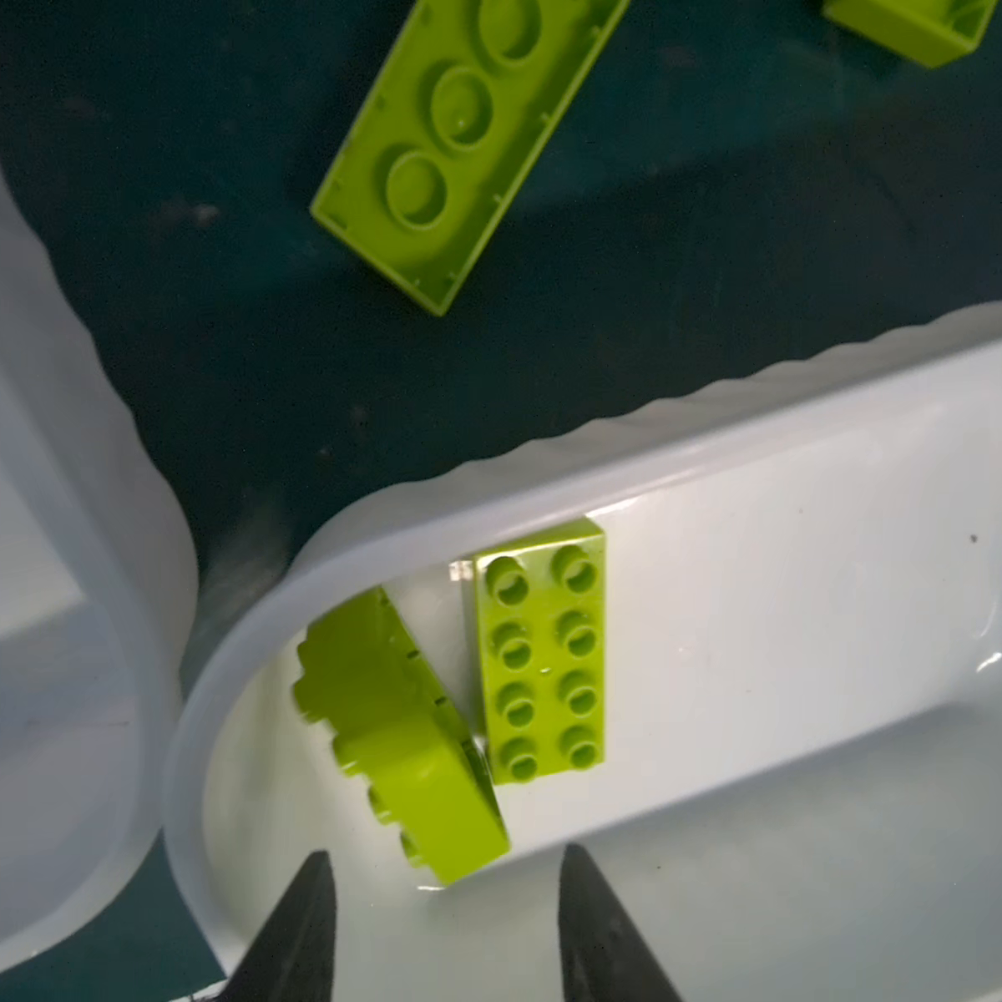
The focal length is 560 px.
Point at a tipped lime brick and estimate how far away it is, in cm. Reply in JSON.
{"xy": [401, 746], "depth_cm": 13.0}
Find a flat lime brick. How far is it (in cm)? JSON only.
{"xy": [542, 658], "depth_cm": 14.1}
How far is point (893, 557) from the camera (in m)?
0.167
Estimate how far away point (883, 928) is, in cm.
16.0
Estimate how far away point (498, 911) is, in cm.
18.4
